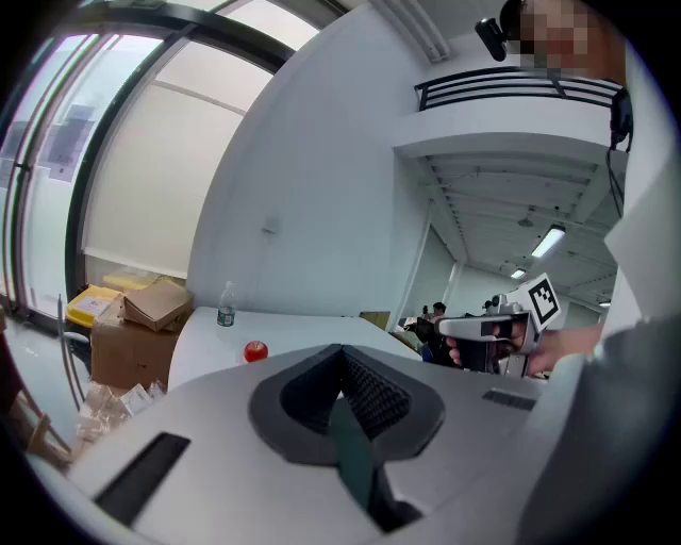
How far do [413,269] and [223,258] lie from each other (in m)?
2.131

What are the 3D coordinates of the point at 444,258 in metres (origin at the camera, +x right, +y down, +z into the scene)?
(2.673, -0.317, 3.773)

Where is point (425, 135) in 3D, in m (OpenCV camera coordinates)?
(0.726, -1.178, 1.062)

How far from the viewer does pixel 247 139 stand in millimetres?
600

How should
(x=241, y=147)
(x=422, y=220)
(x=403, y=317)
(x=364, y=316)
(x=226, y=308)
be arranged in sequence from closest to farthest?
(x=226, y=308), (x=241, y=147), (x=364, y=316), (x=422, y=220), (x=403, y=317)

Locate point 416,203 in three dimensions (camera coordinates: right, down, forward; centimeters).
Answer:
(93.8, -83.7, 182.6)

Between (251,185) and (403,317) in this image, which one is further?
(403,317)

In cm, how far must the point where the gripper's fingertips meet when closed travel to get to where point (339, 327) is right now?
91.1

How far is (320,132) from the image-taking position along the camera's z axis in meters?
0.838

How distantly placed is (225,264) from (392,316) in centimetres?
197.6

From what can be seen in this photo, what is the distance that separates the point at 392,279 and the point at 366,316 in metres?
0.534

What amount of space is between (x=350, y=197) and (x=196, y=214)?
3.286 ft

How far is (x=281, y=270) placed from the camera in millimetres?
927

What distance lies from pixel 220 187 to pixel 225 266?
0.387 metres

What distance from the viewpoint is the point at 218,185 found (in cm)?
59.1

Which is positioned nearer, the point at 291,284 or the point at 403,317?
the point at 291,284

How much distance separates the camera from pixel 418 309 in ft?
11.015

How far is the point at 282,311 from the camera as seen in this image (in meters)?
0.992

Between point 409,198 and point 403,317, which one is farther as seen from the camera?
point 403,317

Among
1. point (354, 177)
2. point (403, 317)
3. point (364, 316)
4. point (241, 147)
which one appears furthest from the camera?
point (403, 317)

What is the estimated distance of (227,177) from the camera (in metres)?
0.604

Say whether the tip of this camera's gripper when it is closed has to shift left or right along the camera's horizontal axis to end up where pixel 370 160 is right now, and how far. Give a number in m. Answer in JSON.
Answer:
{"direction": "right", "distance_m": 0.231}

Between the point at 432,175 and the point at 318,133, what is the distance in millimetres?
1632

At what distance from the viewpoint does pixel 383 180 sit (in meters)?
1.324

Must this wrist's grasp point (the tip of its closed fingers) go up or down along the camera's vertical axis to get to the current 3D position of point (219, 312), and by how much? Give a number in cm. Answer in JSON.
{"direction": "down", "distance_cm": 9.7}

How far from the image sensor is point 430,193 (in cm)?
199.3

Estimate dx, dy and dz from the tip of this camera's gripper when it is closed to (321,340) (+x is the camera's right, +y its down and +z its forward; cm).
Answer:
(-10.7, 29.1, 63.8)
